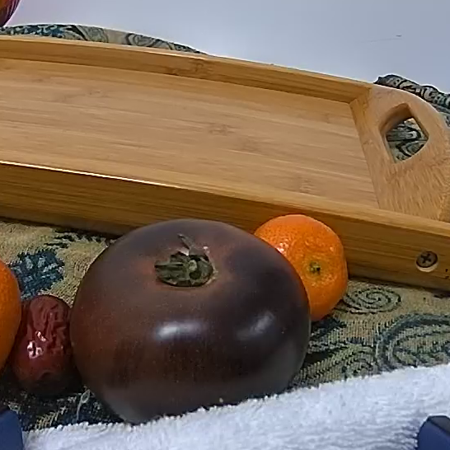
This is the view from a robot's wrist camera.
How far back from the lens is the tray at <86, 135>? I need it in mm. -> 308
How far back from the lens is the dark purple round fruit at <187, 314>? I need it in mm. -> 149
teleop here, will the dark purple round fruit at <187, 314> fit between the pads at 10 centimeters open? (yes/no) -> yes
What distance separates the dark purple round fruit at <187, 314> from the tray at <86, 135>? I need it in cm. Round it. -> 19
